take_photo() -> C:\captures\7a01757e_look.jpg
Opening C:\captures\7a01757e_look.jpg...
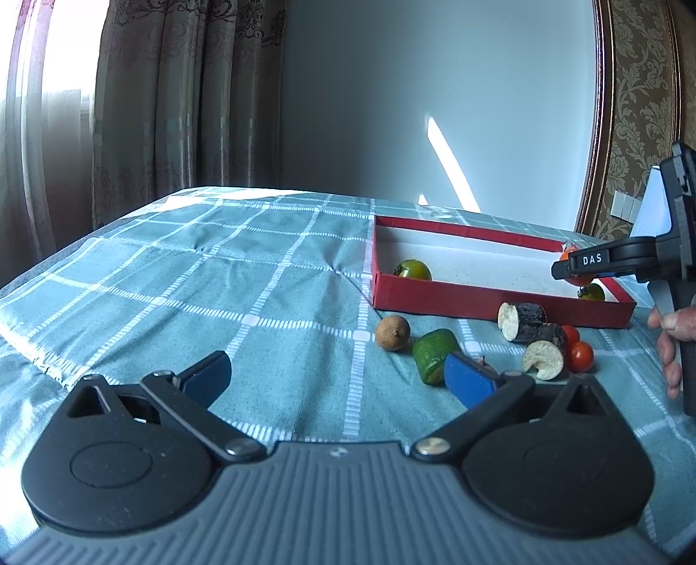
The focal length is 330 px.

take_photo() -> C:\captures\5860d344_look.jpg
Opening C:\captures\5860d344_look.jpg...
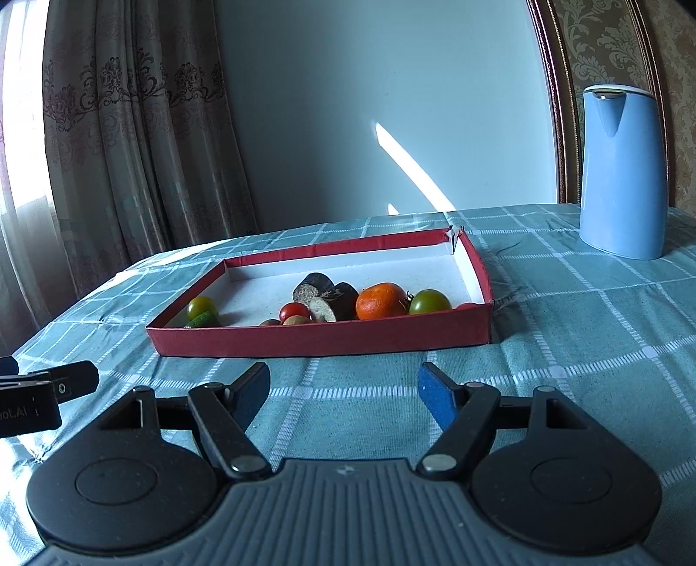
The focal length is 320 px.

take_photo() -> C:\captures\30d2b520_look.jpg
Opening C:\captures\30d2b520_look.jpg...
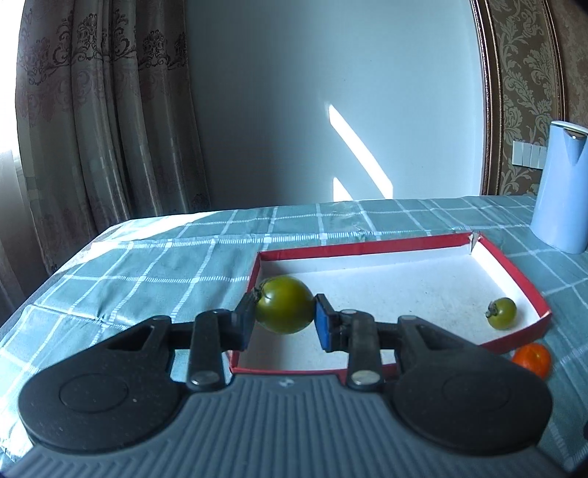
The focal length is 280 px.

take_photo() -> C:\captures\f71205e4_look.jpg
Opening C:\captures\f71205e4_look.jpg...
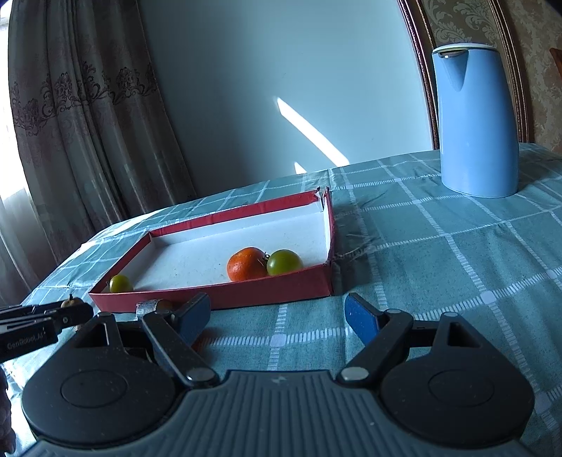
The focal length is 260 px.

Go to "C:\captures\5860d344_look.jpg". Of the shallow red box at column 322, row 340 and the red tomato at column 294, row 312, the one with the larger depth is the red tomato.
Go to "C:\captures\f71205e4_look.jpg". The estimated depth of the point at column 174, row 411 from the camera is 43 mm.
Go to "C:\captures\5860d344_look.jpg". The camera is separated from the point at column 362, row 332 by 233 mm.
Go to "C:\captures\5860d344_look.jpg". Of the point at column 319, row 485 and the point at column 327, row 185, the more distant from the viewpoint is the point at column 327, row 185.
